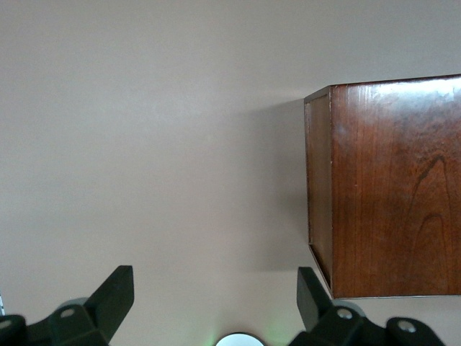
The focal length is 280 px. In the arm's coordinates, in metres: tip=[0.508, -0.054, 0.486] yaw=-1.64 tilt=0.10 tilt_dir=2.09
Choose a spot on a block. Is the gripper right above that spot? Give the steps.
Block: pixel (383, 143)
Going straight down, the gripper lands at: (245, 172)
Offset right in the picture ≈ 0.214 m
Offset up in the picture ≈ 0.069 m
Picture right, in the arm's axes = (cos(yaw), sin(yaw)) = (cos(-1.64), sin(-1.64)) = (-0.069, -0.998)
Picture up, in the arm's axes = (-sin(yaw), cos(yaw)) = (0.998, -0.069)
Move = offset right × picture right + offset up × picture up = 0.214 × (-0.069, -0.998) + 0.069 × (0.998, -0.069) = (0.054, -0.218) m
New position = tip + move = (0.508, -0.054) + (0.054, -0.218) = (0.562, -0.272) m
Length of the move = √(0.054² + (-0.218)²) = 0.225 m
Lined up (within 0.02 m)? 0.225 ≥ 0.02, so no
